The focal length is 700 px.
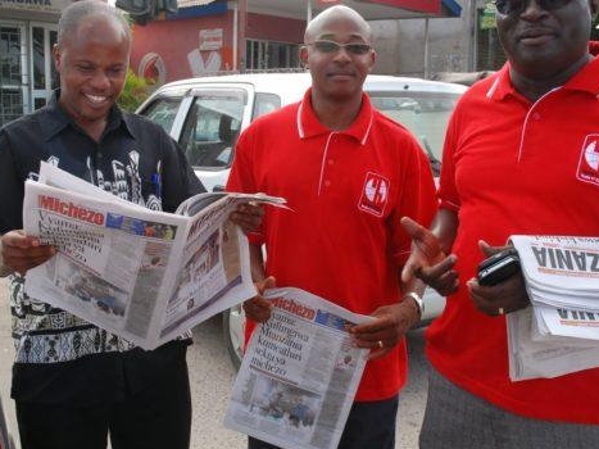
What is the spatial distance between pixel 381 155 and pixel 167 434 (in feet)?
3.59

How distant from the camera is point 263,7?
1853 cm

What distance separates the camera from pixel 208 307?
1.96 metres

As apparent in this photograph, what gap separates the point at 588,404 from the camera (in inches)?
65.4

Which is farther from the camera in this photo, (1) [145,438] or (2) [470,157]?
(1) [145,438]

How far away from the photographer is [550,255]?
1.50m

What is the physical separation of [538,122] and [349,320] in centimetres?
79

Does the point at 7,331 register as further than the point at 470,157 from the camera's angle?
Yes

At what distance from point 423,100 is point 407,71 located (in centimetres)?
1740

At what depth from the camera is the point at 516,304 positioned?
1553mm

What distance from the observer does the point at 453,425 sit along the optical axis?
1862 millimetres

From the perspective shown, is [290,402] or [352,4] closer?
[290,402]

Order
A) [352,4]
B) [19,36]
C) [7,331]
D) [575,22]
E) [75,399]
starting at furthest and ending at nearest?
1. [352,4]
2. [19,36]
3. [7,331]
4. [75,399]
5. [575,22]

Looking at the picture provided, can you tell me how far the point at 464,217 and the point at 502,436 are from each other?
0.57 metres

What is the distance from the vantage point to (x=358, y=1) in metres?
16.3

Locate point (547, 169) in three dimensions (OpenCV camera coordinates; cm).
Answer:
(59, -13, 167)

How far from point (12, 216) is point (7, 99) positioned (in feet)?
38.4

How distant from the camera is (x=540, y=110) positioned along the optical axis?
1729 mm

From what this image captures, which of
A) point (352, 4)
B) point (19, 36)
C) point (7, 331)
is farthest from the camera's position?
point (352, 4)

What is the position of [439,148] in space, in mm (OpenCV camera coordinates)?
(862, -471, 4316)

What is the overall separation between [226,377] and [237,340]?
315 millimetres

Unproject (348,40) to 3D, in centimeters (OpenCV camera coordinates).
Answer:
(16, -59, 225)

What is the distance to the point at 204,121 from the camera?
190 inches
